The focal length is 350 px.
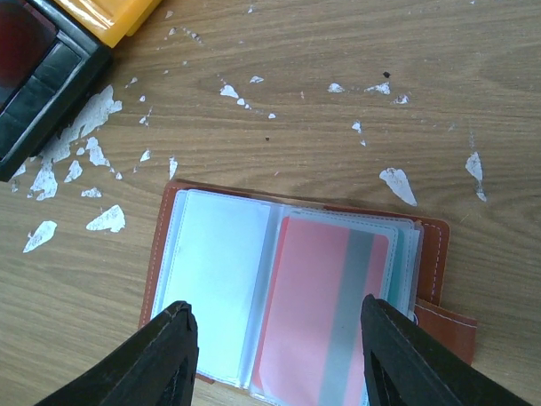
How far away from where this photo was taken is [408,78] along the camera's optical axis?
0.571ft

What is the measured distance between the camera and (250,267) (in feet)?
0.60

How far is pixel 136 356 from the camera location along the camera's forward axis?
6.4cm

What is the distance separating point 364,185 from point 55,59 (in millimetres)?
210

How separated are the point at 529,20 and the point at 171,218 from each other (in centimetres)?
20.7

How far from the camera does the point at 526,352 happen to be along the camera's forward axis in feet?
0.46

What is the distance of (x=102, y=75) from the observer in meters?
0.26

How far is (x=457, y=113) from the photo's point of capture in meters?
0.16

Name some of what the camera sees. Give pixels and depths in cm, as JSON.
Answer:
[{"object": "card holder", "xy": [298, 289], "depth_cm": 16.4}, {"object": "pink card", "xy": [316, 315], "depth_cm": 15.8}]

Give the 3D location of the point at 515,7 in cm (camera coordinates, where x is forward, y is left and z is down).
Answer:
(16.0, -11.6, -9.2)

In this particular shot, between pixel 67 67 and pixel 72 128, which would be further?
pixel 72 128

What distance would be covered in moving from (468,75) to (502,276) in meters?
0.10

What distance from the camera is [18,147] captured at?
244mm

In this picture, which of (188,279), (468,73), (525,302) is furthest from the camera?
(188,279)

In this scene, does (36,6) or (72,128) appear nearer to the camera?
(36,6)

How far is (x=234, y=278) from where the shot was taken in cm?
18.5

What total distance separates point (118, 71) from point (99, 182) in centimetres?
8.3

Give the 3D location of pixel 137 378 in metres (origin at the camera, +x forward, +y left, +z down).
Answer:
(0.061, 0.023, 0.031)
